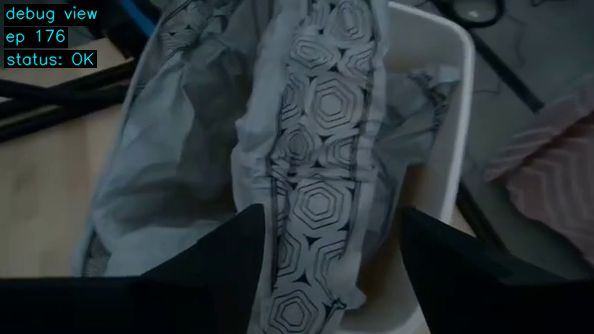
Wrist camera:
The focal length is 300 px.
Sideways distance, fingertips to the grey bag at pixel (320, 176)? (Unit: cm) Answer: 0.2 centimetres to the left
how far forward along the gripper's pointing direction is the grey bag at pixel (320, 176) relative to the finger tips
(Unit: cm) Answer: around 1.5 centimetres
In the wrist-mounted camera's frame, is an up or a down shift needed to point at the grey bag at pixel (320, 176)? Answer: up
